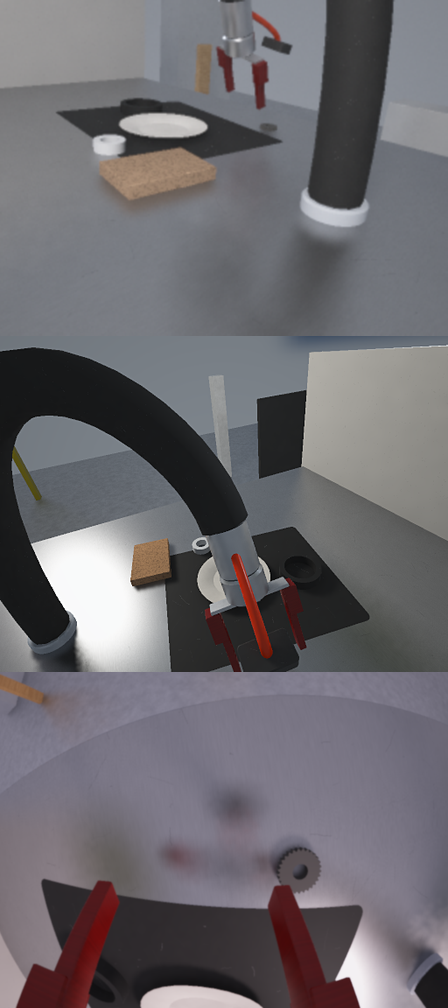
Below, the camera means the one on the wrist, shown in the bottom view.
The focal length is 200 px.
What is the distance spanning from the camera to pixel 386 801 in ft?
0.507

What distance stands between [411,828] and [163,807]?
0.864 feet

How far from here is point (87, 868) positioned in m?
0.184

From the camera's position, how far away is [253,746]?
156mm

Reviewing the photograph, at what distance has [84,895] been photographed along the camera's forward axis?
0.625 feet

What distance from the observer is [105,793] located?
0.170 metres

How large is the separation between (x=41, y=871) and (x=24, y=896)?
93 mm

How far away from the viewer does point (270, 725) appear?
0.498 ft

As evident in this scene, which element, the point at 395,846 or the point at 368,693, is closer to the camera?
the point at 395,846

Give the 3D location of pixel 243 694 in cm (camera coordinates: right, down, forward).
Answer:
(13.5, -85.8, 97.4)

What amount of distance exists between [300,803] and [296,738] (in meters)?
0.058

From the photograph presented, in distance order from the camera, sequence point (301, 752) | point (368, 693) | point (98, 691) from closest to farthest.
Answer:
point (301, 752), point (368, 693), point (98, 691)

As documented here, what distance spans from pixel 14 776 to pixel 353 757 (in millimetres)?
2481

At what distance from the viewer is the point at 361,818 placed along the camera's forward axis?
15.9 centimetres

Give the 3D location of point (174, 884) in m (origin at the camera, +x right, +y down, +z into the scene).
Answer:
(-0.046, 0.042, 0.180)

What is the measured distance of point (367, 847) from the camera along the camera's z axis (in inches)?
6.42

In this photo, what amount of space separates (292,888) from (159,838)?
126mm

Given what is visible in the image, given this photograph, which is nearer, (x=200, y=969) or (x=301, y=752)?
(x=301, y=752)

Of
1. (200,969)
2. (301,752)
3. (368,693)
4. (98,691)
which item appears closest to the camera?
(301,752)

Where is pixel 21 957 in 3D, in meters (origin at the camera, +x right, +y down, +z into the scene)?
(-0.489, 0.298, 0.248)

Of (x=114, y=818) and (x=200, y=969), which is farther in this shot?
(x=200, y=969)

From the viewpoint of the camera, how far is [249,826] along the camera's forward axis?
167 millimetres

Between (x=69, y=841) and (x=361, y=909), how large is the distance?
33.2 cm
